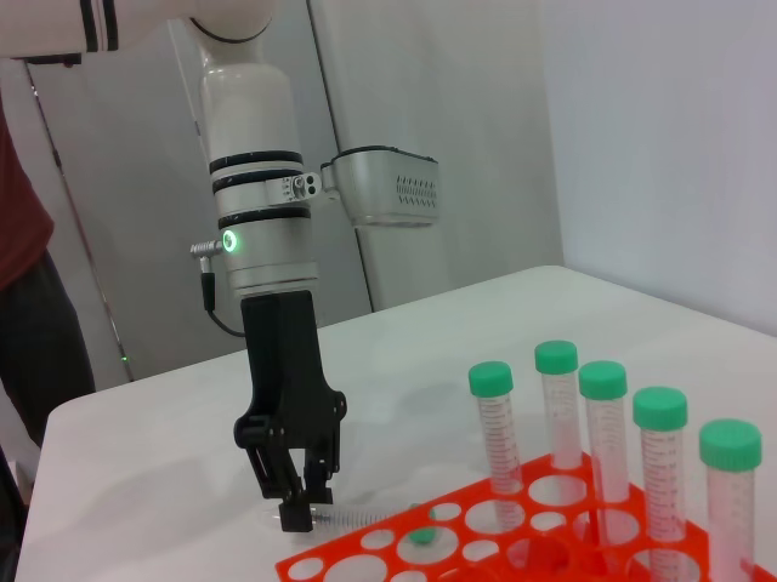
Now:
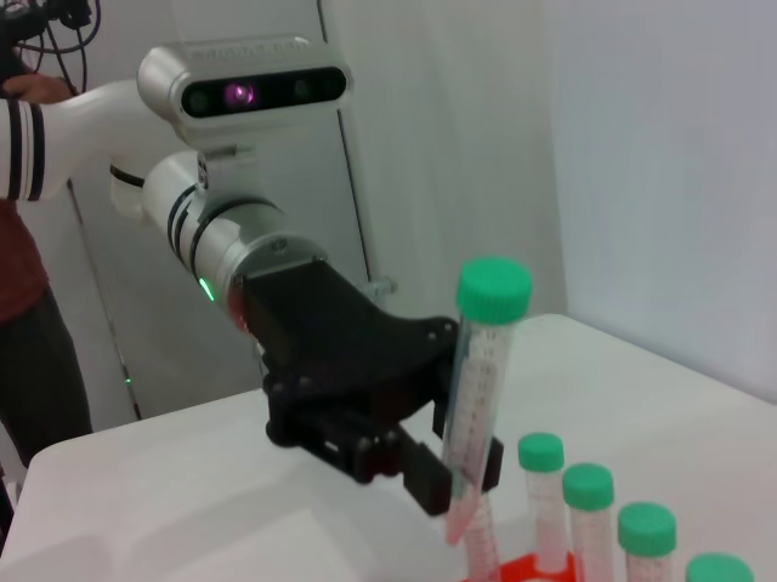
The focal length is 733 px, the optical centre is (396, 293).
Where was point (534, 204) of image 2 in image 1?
[526, 164]
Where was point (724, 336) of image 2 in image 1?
[717, 272]
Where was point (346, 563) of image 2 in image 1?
[368, 486]
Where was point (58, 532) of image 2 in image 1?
[86, 475]
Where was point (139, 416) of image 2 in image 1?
hidden
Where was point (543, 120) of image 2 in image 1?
[533, 79]
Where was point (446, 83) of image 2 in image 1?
[435, 47]
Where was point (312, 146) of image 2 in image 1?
[300, 118]
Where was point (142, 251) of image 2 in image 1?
[134, 228]
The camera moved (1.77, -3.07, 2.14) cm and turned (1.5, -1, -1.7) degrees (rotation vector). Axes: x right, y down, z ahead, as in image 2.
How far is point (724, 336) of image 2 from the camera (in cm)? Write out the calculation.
Same point in image 1: (717, 272)
Lens distortion: small
With the camera's turn undone = (717, 272) rotated by (-1.5, 1, 1.7) degrees = (732, 301)
Parallax in y = 301 - 336 = -35 px
Pixels from centre = 301 - 293 = 8 px
Depth = (focal length * move down - pixels from centre * move ahead) / parallax = (733 * (-3.07) - 8 * 2.14) / (-35) = (-2250.31 - 17.12) / (-35) = -2267.43 / (-35) = 64.8 cm
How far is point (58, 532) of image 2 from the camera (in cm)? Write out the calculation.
Same point in image 1: (86, 475)
Lens distortion: small
With the camera's turn undone = (86, 475) rotated by (-1.5, 1, 1.7) degrees = (93, 485)
Parallax in y = 485 - 532 = -47 px
Pixels from centre = 485 - 293 = 192 px
Depth = (focal length * move down - pixels from centre * move ahead) / parallax = (733 * (-3.07) - 192 * 2.14) / (-47) = (-2250.31 - 410.88) / (-47) = -2661.19 / (-47) = 56.6 cm
